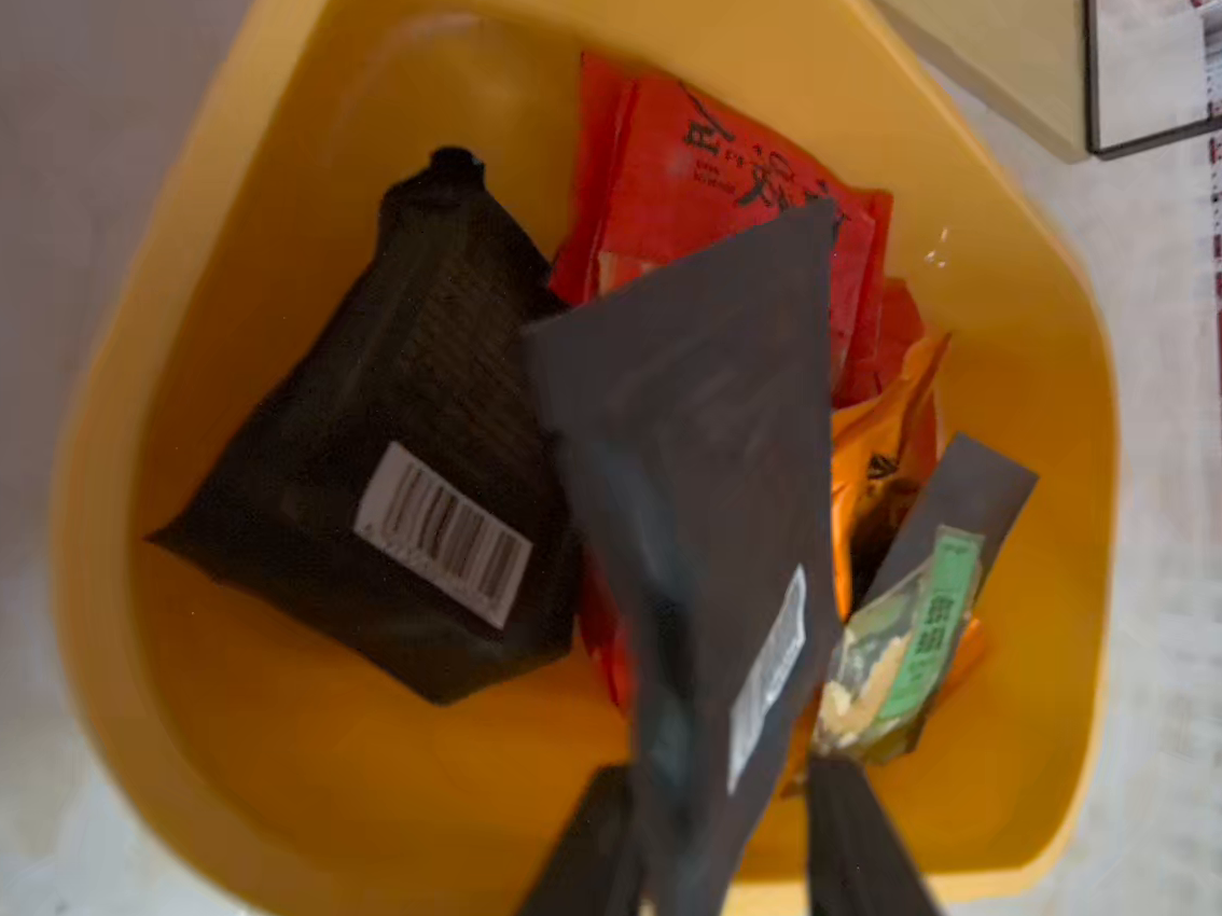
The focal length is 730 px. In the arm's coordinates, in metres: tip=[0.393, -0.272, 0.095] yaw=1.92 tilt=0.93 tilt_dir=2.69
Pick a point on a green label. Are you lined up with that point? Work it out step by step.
Green label: pixel (958, 547)
Where the gripper would land if lowered vertically: (495, 700)
Gap right in the image: about 0.111 m
Gap up in the image: about 0.022 m
Image right, in the arm's axes = (cos(yaw), sin(yaw)) = (cos(1.92), sin(1.92)) = (-0.342, 0.940)
Image up, in the arm's axes = (-sin(yaw), cos(yaw)) = (-0.940, -0.342)
Move = gap right * image right + gap up * image up = 0.111 * (-0.342, 0.940) + 0.022 * (-0.940, -0.342) = (-0.059, 0.097) m
New position = tip + move = (0.393, -0.272) + (-0.059, 0.097) = (0.334, -0.175) m
Length of the move = sqrt((-0.059)^2 + 0.097^2) = 0.114 m
Lined up (within 0.02 m)? 0.114 >= 0.02, so no
